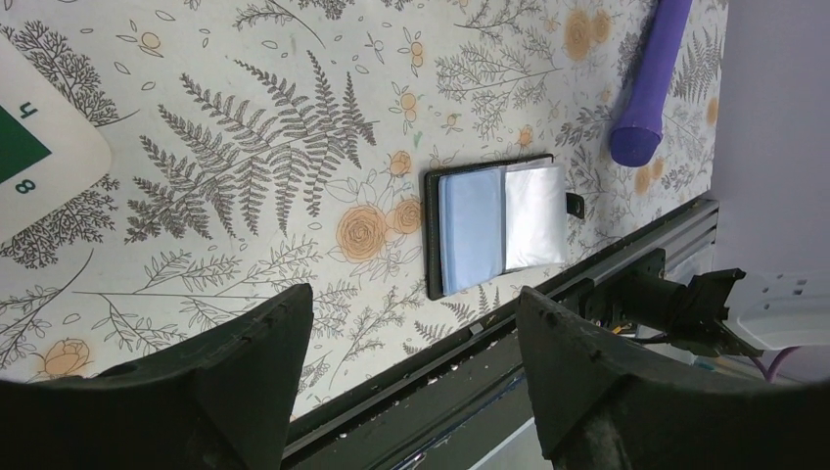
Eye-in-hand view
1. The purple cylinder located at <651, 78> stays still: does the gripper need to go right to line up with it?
yes
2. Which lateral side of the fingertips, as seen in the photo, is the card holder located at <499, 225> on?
right
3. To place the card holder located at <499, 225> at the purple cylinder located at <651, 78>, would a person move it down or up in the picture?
up
